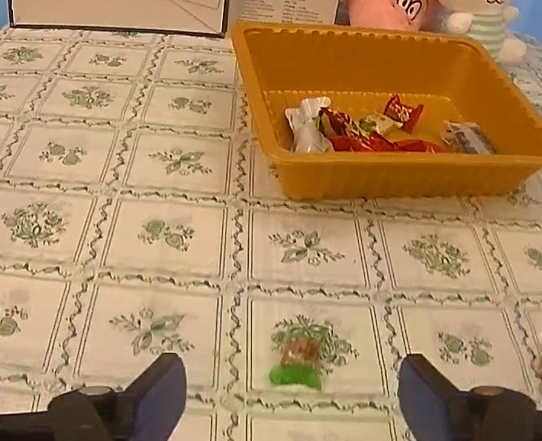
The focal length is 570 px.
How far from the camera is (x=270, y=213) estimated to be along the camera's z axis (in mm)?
440

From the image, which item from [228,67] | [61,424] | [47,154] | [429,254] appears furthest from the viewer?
[228,67]

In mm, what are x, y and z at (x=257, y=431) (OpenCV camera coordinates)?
(-8, 116, 300)

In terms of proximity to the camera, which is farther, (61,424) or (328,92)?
(328,92)

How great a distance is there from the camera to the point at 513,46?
68.4 centimetres

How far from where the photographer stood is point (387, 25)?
647 mm

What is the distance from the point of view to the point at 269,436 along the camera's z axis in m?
0.30

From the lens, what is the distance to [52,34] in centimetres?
62.6

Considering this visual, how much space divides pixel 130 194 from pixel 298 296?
156 mm

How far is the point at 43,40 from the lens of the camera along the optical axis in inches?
24.24

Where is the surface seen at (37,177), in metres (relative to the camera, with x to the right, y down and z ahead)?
(-0.190, -0.035, 0.436)

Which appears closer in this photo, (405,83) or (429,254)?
(429,254)

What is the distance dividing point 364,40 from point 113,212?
0.31 m

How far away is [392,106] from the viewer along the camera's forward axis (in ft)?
1.77

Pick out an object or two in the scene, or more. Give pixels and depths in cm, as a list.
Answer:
- orange tray (508, 183): 47.2 cm
- green-wrapped candy (300, 359): 32.3 cm

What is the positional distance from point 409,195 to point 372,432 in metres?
0.23

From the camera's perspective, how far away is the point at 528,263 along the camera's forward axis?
429mm

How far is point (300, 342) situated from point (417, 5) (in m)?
0.51
